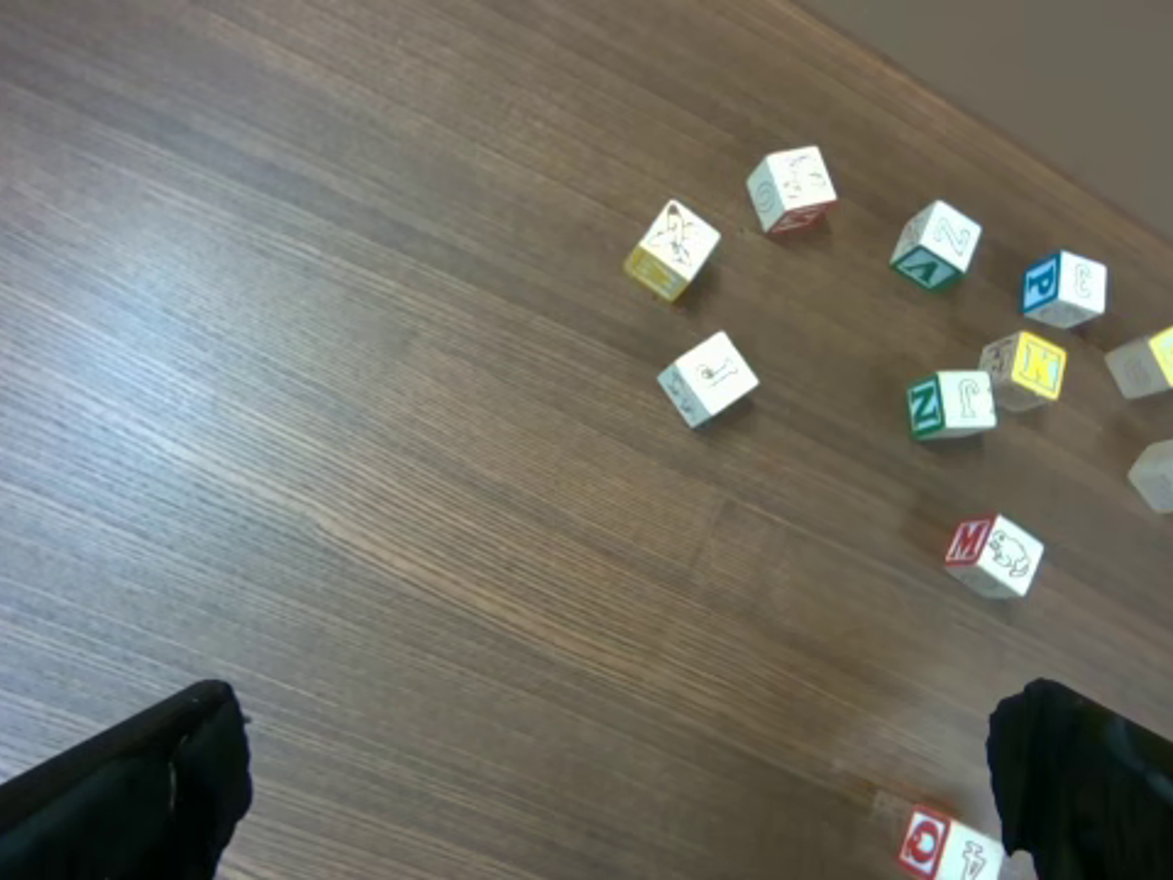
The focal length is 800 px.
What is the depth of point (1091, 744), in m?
0.08
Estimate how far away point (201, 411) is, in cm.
32.8
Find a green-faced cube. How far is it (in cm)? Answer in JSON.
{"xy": [951, 394], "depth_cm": 39.1}
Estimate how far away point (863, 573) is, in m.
0.39
